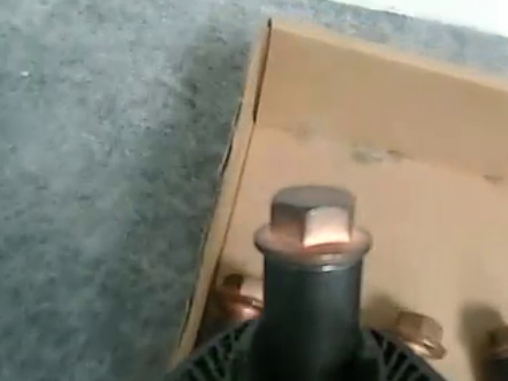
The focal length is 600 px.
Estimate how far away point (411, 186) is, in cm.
24.3
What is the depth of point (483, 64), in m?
0.27
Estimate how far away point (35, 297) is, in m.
0.20
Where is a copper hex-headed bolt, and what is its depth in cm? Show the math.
Position in the image: (415, 329)
Edge pixels: (395, 321), (443, 345)
Apparent span = sqrt((443 - 395)^2 + (345 - 321)^2) = 54 px
Physical span ≈ 1.8 cm
Distance from the camera = focal length * physical span / apparent span = 600 * 1.8 / 54 = 20.0 cm
